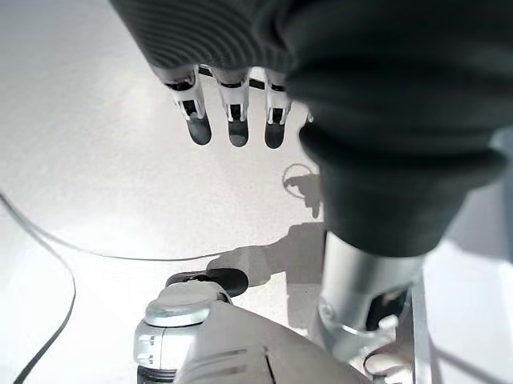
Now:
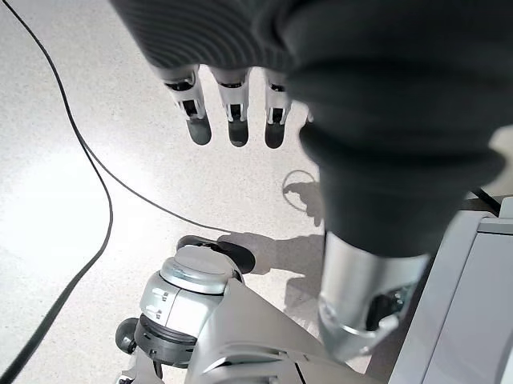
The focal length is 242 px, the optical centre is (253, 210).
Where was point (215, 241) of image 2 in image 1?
[203, 271]
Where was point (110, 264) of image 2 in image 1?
[111, 336]
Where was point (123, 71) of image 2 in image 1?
[55, 152]
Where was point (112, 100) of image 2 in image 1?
[55, 182]
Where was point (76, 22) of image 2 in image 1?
out of view
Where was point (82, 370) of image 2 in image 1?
out of view
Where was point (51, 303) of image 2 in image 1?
out of view
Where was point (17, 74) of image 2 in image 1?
out of view
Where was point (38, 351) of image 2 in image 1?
out of view
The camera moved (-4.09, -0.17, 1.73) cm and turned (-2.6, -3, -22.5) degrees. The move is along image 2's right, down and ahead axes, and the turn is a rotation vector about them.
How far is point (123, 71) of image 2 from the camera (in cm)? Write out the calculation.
Same point in image 1: (55, 152)
Lens distortion: small
Corrected for the turn = (55, 152) rotated by (2.6, 3, 22.5) degrees = (110, 75)
Disparity in x = 110 − 123 = -13 px
Pixels from centre = 110 − 253 = -143 px
Depth = (focal length × move right − pixels from centre × move ahead) ÷ disparity = (242 × (-4.09) − (-143) × 1.73) ÷ (-13) = (-989.78 − (-247.39)) ÷ (-13) = -742.39 ÷ (-13) = 57.1 cm
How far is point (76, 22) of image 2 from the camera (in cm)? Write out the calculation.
Same point in image 1: out of view, so can't triangulate
Depth by eye ≈ 56.3 cm
